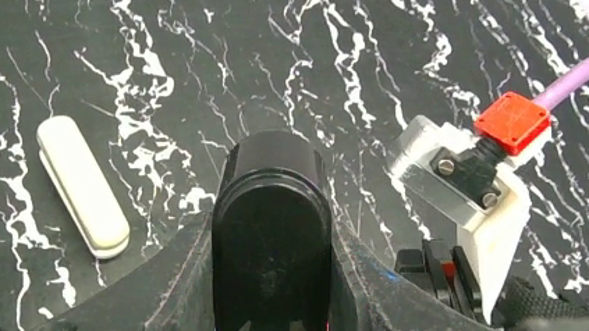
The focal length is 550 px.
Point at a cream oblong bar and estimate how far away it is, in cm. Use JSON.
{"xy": [64, 153], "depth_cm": 38.7}
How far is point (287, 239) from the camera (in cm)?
12.2
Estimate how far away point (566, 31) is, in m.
0.69
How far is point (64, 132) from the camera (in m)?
0.39
